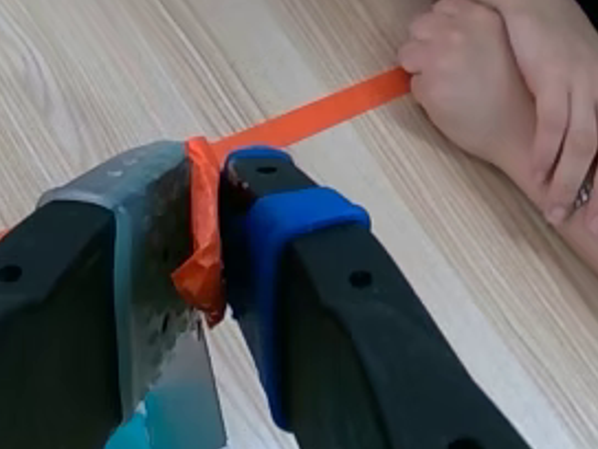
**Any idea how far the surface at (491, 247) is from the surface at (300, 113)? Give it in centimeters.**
14.5 centimeters

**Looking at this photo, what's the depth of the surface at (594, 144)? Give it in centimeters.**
51.0 centimeters

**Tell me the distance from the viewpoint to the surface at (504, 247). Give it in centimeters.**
54.2 centimeters

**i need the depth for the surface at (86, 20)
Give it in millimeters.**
505 millimeters

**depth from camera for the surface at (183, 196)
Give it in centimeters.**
12.3 centimeters

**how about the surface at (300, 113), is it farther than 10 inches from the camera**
Yes

